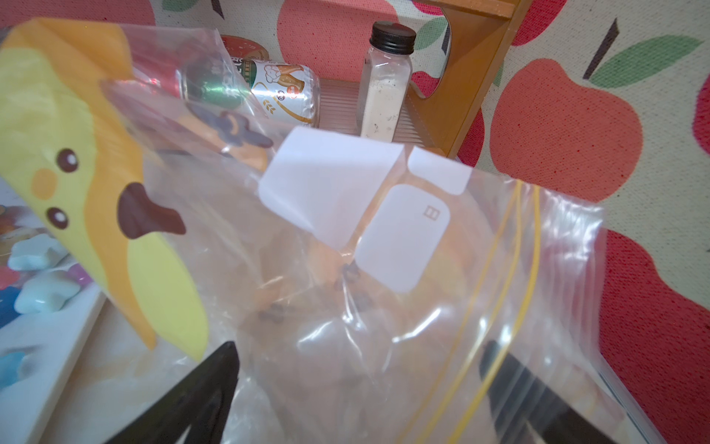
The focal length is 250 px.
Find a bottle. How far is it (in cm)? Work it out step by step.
Location: (388, 63)
Edges: (361, 76), (407, 85)
Size in pixels = √((407 − 361)² + (85 − 76)²) = 47 px
Physical size ≈ 4.8 cm
Depth = focal length × physical size ÷ size in pixels = 250 × 4.8 ÷ 47 = 25.5 cm
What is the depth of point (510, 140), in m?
0.35
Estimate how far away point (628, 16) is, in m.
0.23
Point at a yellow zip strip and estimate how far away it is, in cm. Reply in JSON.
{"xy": [494, 369], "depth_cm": 9.0}
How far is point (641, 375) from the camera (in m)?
0.22
